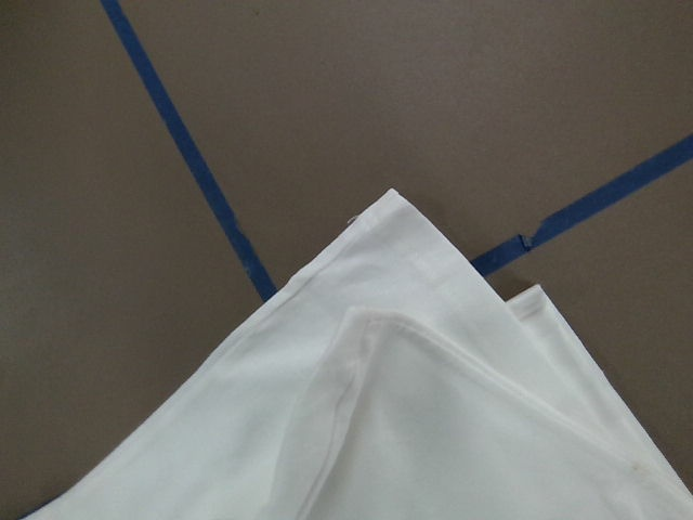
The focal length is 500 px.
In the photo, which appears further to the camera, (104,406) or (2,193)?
(2,193)

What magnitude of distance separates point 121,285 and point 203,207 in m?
0.07

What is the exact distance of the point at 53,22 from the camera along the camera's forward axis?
1.022ft

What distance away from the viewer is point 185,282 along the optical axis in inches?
10.93

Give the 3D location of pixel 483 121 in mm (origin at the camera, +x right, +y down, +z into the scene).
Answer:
(67, -68, 249)

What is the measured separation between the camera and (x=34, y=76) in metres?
0.31

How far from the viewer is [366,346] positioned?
25.1 cm

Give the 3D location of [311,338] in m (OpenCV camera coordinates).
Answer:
(-0.019, 0.041, 0.257)

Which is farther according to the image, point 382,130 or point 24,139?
point 24,139

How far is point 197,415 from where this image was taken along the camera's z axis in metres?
0.27

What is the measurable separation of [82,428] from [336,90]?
236mm

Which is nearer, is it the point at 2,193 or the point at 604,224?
the point at 604,224

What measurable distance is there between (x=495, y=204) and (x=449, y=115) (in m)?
0.05

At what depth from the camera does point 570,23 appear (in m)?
0.24

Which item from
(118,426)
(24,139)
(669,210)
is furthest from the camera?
(24,139)

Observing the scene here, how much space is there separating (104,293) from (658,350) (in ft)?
0.94

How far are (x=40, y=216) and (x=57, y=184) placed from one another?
0.072 feet

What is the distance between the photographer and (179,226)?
0.921 feet

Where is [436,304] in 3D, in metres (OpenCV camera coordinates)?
(0.043, 0.023, 0.244)

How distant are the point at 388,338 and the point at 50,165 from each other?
0.23 m

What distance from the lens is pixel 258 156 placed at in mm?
273

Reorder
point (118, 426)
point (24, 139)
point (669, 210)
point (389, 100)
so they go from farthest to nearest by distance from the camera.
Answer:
point (24, 139), point (118, 426), point (389, 100), point (669, 210)

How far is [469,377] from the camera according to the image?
0.24 metres
